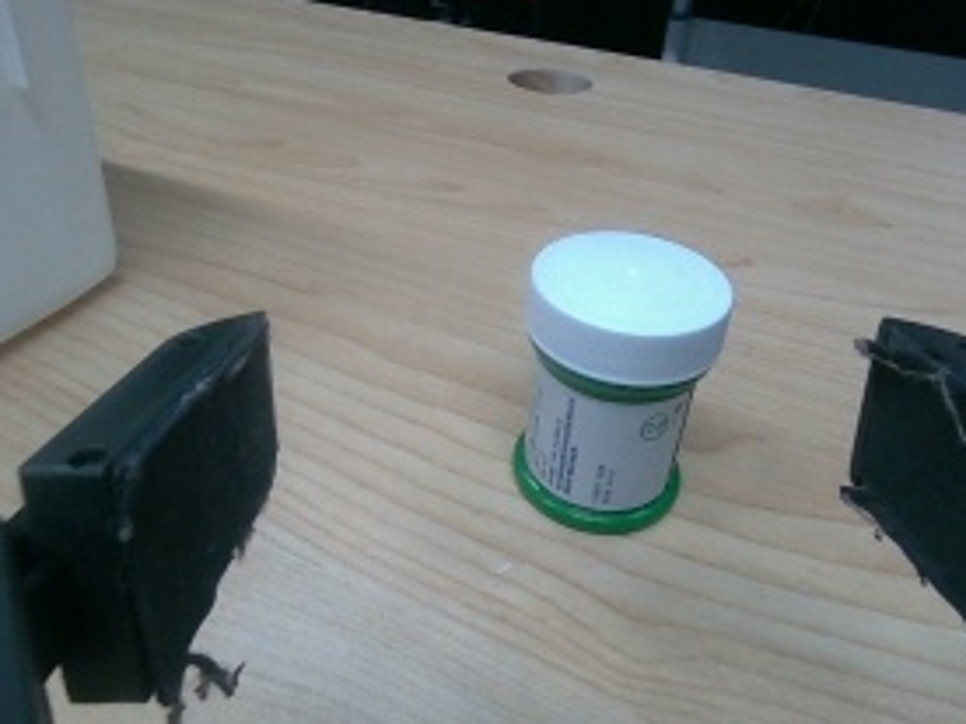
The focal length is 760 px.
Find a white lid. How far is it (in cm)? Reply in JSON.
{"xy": [631, 299], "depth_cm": 14.7}
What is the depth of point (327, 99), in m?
0.397
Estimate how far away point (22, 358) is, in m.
0.207
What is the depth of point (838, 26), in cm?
153.2
